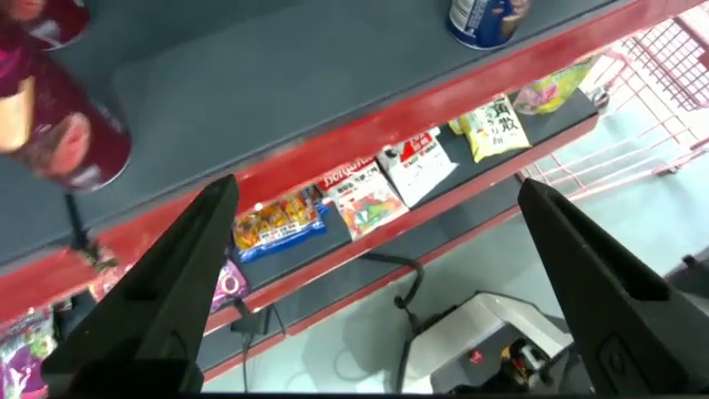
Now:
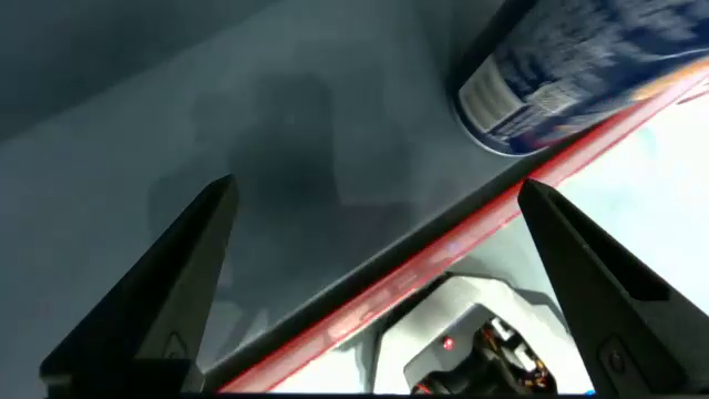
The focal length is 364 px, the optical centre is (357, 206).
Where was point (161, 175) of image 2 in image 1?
[300, 42]
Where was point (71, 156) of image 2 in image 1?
[257, 32]
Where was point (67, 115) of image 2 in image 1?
[256, 16]
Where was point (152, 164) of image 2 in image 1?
[296, 38]
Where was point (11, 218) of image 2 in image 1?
[226, 54]
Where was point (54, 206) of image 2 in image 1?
[246, 51]
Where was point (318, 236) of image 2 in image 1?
[379, 73]
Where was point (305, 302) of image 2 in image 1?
[369, 99]
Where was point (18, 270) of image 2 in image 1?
[226, 74]
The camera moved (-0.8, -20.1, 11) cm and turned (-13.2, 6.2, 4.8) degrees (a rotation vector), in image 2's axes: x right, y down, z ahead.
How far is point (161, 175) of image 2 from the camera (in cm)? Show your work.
Match in image 1: (300, 42)
Lens distortion: small
With the camera's turn undone = (300, 42) rotated by (13.2, -6.2, -4.8) degrees = (227, -71)
Shift in y = -71 − 175 = -246 px
Pixels from centre = -71 − 206 = -277 px
Depth = (focal length × move down − pixels from centre × move ahead) ÷ shift = (364 × (-20.1) − (-277) × 11) ÷ (-246) = (-7316.4 − (-3047)) ÷ (-246) = -4269.4 ÷ (-246) = 17.4 cm
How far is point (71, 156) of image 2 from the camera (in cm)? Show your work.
Match in image 1: (257, 32)
Lens distortion: small
With the camera's turn undone = (257, 32) rotated by (13.2, -6.2, -4.8) degrees = (172, -84)
Shift in y = -84 − 156 = -240 px
Pixels from centre = -84 − 206 = -290 px
Depth = (focal length × move down − pixels from centre × move ahead) ÷ shift = (364 × (-20.1) − (-290) × 11) ÷ (-240) = (-7316.4 − (-3190)) ÷ (-240) = -4126.4 ÷ (-240) = 17.2 cm
